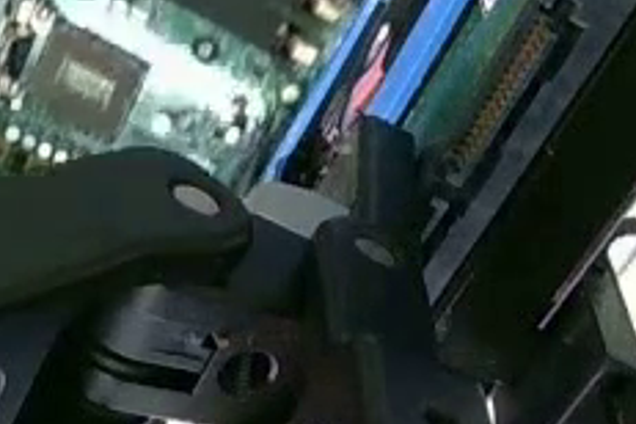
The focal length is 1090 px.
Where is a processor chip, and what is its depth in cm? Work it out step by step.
Position in the image: (83, 75)
Endpoints: (33, 57), (132, 106)
Apparent span = √((132 - 33)² + (106 - 57)²) = 110 px
Physical span ≈ 4.4 cm
Distance = focal length · physical span / apparent span = 1090 · 4.4 / 110 = 43.6 cm
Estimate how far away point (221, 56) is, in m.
0.448
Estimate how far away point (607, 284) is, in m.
0.142
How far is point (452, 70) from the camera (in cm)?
14.6
